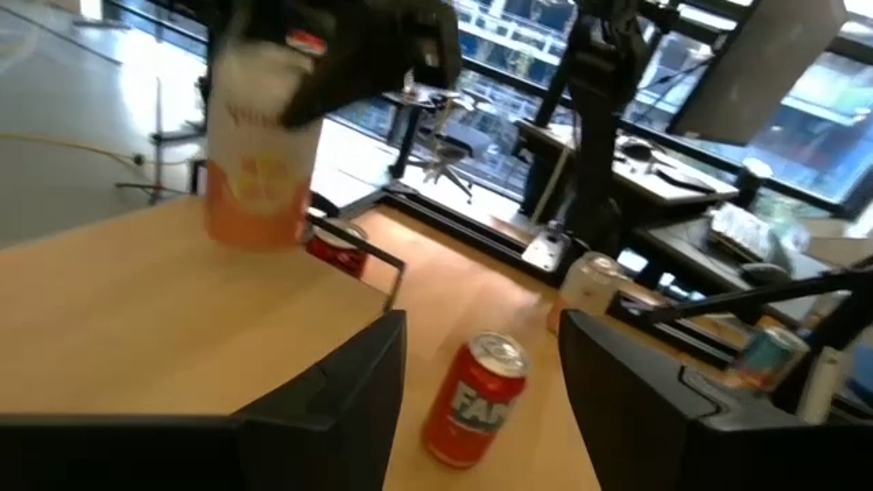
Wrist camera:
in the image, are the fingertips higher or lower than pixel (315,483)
higher

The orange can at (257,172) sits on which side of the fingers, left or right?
left

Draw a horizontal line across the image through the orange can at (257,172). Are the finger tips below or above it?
below

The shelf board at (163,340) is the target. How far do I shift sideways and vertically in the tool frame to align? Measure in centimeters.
left by 16.2 centimeters, down by 7.3 centimeters

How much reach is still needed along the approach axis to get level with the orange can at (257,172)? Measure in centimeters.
15.3 centimeters

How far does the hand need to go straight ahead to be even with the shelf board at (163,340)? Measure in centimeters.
11.1 centimeters

